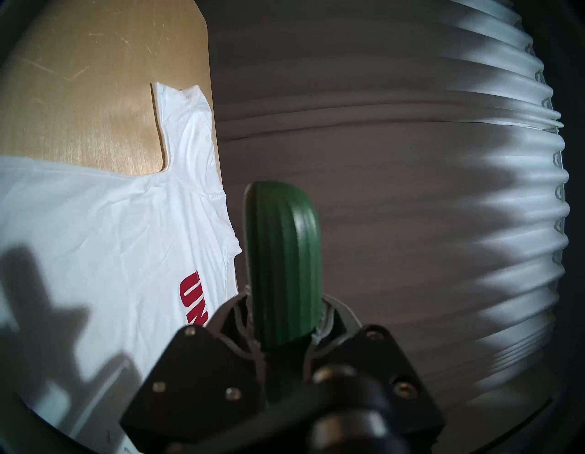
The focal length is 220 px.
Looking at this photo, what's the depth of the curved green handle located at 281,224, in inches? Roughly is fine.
3 inches
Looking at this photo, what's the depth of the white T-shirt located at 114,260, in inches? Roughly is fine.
7 inches
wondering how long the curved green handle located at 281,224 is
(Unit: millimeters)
62 millimeters
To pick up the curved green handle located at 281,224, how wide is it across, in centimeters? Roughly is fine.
3 centimeters
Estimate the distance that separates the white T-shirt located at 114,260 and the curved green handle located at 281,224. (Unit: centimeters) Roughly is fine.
17 centimeters
